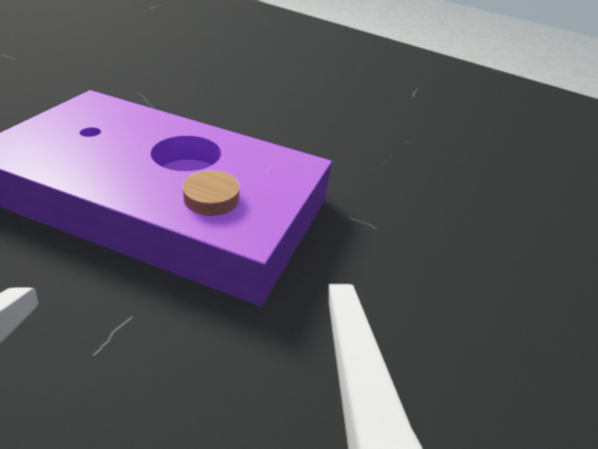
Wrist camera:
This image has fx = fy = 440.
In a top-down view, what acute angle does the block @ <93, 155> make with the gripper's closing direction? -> 22 degrees
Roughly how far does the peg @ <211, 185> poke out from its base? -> 1 cm
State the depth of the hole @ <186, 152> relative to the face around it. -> 2 cm
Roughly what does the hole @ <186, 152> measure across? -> 4 cm
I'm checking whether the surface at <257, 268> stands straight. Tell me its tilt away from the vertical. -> 0 degrees
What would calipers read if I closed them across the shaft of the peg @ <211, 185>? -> 3 cm
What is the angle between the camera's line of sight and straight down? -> 50 degrees
